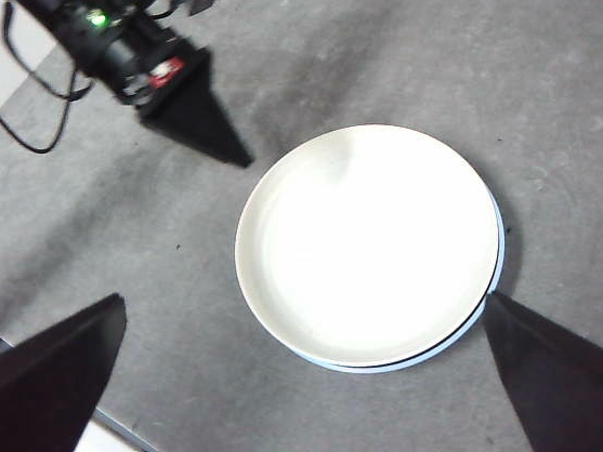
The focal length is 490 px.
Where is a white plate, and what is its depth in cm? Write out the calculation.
Position in the image: (366, 240)
Opposite edges: (236, 246), (498, 246)
Apparent size = 498 − 236 = 262 px
Actual size ≈ 20.5 cm
Depth = focal length × actual size / apparent size = 490 × 20.5 / 262 = 38.3 cm
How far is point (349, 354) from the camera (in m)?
0.34
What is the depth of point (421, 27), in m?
0.52
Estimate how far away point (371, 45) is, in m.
0.54
